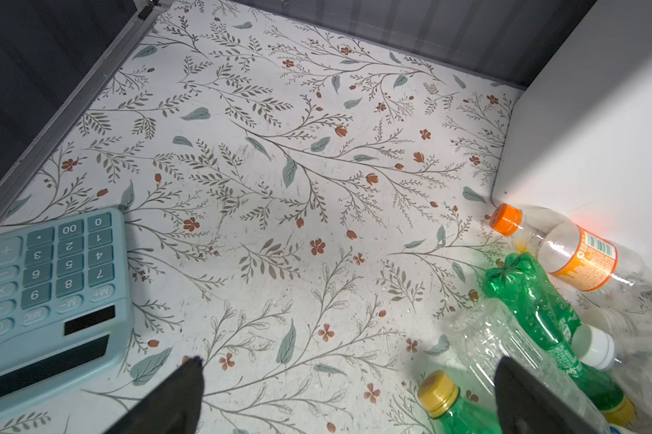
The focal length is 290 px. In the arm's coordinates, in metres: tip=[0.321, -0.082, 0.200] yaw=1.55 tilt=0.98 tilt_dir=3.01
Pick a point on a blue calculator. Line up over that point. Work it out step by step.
Blue calculator: pixel (27, 290)
Where the gripper would land: (308, 381)
Offset right in the image ≈ -0.222 m
Offset up in the image ≈ 0.059 m
Image right, in the arm's axes = (cos(yaw), sin(yaw)) = (cos(1.55), sin(1.55)) = (0.021, 1.000)
Image up, in the arm's axes = (-sin(yaw), cos(yaw)) = (-1.000, 0.021)
Move = offset right × image right + offset up × image up = -0.222 × (0.021, 1.000) + 0.059 × (-1.000, 0.021) = (-0.064, -0.221) m
Target = tip + move = (0.321, -0.082) + (-0.064, -0.221) = (0.257, -0.303) m
Distance to move = √((-0.064)² + (-0.221)²) = 0.230 m
Lined up to begin with (within 0.02 m)? 0.230 ≥ 0.02, so no
